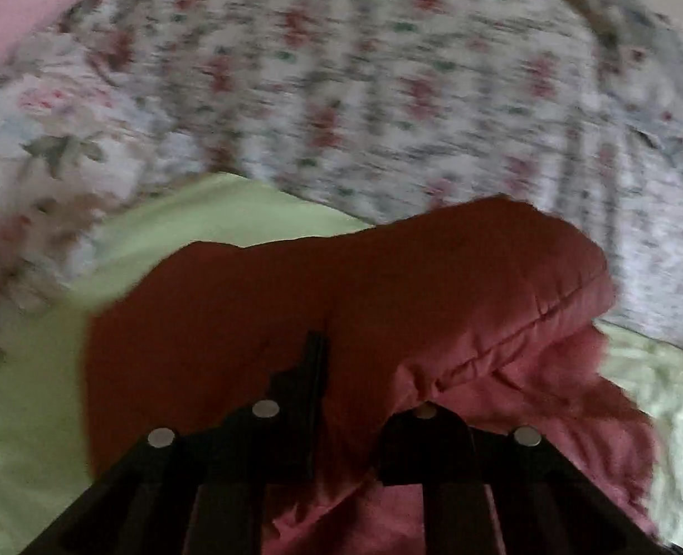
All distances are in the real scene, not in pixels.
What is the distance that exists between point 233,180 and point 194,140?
3.27 inches

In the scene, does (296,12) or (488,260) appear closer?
(488,260)

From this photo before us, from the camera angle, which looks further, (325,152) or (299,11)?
(325,152)

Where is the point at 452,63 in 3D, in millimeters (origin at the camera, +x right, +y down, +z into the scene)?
(111, -211, 282)

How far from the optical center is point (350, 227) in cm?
39.7

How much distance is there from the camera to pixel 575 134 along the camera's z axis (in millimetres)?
303

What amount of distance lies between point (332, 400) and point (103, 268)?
0.282m

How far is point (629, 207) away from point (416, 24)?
1.285 feet

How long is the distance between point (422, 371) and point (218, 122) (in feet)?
1.215

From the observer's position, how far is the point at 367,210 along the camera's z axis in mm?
405

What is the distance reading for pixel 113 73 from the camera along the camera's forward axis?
0.294 metres

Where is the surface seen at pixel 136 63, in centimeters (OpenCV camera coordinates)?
(-25.4, -25.8, 30.5)

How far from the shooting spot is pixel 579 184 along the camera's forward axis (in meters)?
0.340

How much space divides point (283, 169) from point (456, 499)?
380mm

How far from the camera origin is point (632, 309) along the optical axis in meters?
0.458

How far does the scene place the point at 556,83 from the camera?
0.273 m

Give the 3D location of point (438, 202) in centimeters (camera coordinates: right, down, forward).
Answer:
(11.5, -8.7, 38.7)

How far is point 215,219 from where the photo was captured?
332 mm

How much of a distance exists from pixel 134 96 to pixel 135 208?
157mm

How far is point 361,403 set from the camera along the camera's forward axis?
91 mm
